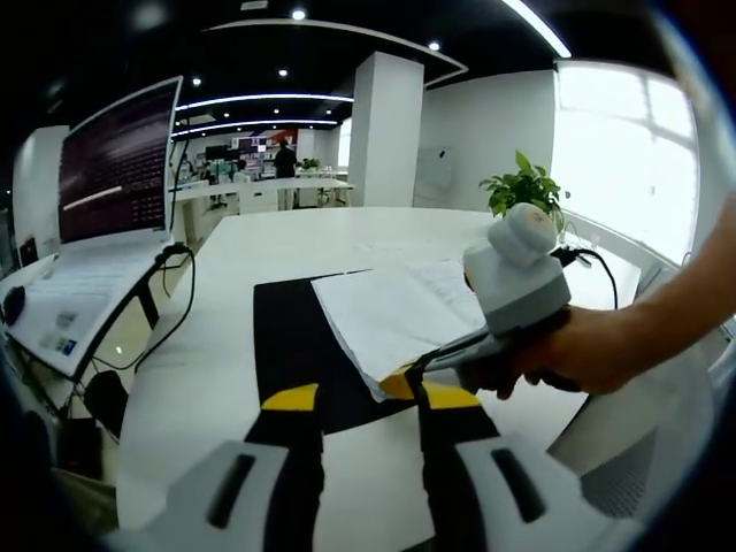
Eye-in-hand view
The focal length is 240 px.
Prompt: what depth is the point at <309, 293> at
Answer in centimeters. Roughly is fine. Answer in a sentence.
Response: It's about 41 cm away.

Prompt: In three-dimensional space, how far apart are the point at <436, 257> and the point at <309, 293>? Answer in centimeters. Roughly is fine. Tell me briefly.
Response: Somewhere around 36 cm.

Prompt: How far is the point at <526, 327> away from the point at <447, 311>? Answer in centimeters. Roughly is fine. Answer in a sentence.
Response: The distance is about 25 cm.

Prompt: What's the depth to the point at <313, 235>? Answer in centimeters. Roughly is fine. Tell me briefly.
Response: Maybe 73 cm.

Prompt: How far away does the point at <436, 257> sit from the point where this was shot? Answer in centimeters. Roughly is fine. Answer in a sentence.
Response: It's roughly 62 cm from the lens.

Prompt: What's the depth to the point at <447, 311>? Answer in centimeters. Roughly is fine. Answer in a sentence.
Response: It's 38 cm away.

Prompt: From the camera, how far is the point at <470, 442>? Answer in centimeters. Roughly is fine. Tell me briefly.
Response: Roughly 6 cm.

